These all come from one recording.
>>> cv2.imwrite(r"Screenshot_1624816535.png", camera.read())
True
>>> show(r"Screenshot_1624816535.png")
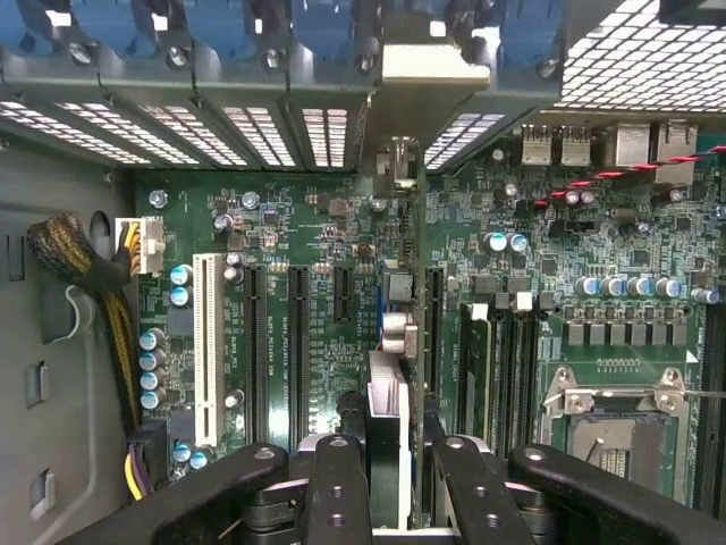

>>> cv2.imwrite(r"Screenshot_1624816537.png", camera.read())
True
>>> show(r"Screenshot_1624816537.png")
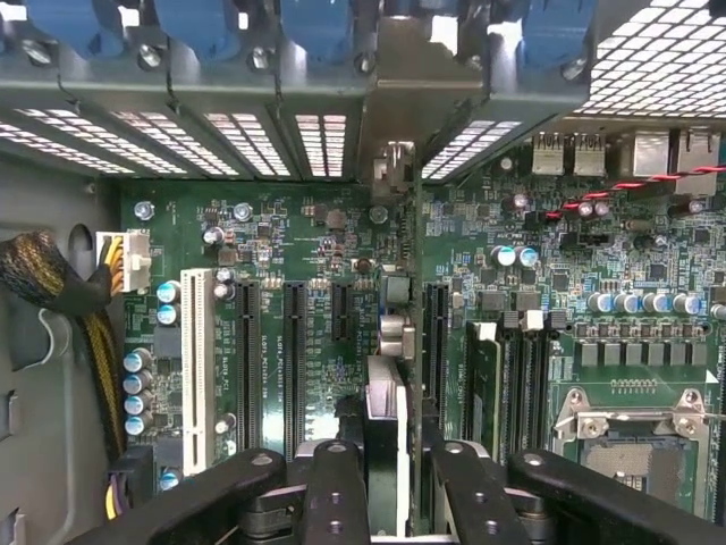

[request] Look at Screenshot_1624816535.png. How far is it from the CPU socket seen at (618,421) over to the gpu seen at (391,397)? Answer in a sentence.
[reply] My estimate is 157 mm.
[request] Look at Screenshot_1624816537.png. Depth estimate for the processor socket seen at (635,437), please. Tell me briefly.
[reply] Maybe 207 mm.
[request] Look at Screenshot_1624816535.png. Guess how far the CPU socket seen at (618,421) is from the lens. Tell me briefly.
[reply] About 220 mm from the camera.
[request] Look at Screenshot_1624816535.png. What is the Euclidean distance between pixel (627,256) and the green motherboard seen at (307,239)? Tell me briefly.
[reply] approx 156 mm
